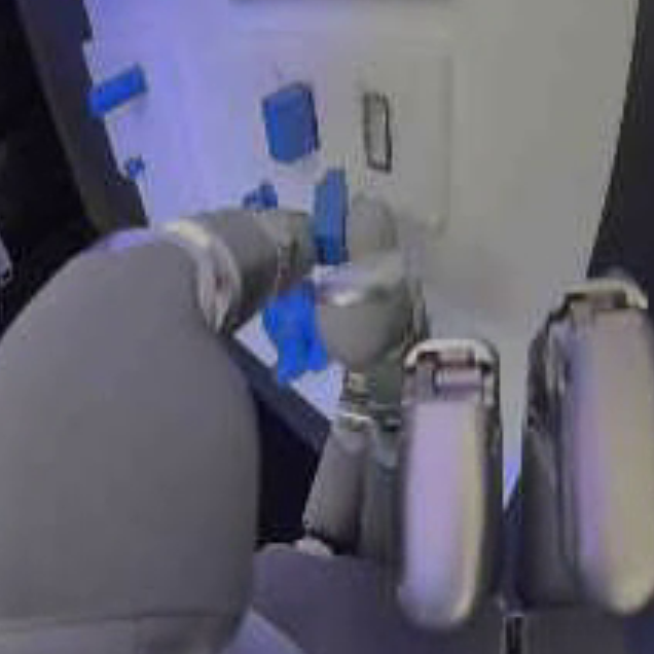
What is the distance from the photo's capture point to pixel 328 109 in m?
0.155

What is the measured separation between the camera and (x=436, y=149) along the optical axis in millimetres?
134

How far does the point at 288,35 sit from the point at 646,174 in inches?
5.22

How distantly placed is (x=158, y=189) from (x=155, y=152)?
34 millimetres

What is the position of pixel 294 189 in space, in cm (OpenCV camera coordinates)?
(-1.6, -5.4, 20.3)

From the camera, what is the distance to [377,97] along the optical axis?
13.7cm

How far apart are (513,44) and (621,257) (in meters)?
0.060

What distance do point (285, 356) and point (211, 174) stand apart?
0.104 m

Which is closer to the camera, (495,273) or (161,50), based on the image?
(495,273)

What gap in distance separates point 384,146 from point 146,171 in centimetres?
25.3

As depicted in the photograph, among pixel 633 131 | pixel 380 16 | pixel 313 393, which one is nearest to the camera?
pixel 633 131

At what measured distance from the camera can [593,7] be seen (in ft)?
0.274

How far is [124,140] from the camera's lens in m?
0.324

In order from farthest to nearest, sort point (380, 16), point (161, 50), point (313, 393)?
point (313, 393) > point (161, 50) > point (380, 16)

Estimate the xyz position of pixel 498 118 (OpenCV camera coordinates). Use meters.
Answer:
(0.053, -0.050, 0.118)

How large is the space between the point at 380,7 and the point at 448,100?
3.4 centimetres

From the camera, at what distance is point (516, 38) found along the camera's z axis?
101mm

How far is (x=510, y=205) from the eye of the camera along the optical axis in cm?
13.0

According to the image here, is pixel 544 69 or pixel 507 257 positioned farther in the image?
pixel 507 257

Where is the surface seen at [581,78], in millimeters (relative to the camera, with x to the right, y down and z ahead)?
(70, -52, 95)

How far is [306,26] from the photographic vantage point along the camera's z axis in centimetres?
14.5

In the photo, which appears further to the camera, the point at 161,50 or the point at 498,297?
the point at 161,50

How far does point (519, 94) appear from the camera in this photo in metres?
0.109
